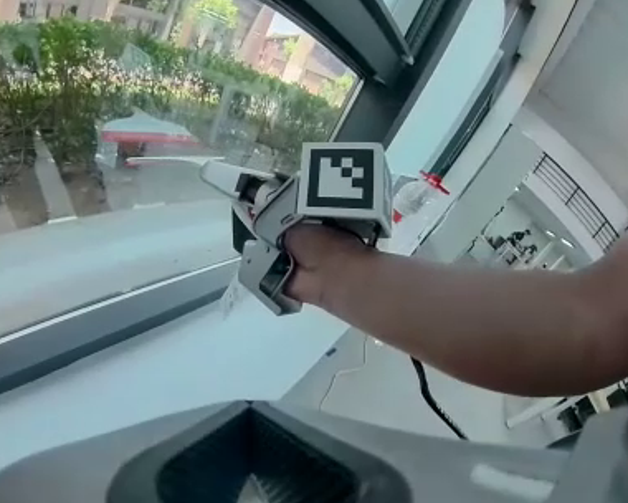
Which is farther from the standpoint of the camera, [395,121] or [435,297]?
[395,121]

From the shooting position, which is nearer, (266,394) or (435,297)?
(435,297)

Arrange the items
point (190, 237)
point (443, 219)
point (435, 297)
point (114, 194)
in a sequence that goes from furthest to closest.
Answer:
1. point (443, 219)
2. point (190, 237)
3. point (114, 194)
4. point (435, 297)

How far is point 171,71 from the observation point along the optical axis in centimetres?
27.2

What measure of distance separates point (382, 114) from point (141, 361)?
78.4 centimetres

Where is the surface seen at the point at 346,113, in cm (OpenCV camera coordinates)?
(9.7, -36.4, 63.9)

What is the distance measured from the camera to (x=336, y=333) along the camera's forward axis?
2.503ft

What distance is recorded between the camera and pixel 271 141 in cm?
54.0

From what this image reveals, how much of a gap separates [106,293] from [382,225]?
51.7cm

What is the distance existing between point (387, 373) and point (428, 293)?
138.6 cm

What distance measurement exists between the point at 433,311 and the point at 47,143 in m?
0.45

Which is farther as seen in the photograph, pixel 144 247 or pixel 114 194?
pixel 144 247

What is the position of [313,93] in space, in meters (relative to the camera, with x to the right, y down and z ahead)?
(0.012, -0.357, 0.530)

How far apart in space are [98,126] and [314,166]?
0.29 metres

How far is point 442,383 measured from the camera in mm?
1618

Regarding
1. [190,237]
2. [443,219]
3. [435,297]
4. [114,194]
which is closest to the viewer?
[435,297]

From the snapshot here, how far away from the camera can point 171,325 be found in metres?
0.47

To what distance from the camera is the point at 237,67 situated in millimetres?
351

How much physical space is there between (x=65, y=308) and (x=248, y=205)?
16.84 inches

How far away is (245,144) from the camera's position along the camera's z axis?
1.591 ft

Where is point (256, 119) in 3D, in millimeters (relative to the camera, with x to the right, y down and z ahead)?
(-103, -265, 464)

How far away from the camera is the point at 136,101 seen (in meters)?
0.26

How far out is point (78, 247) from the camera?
0.30 m
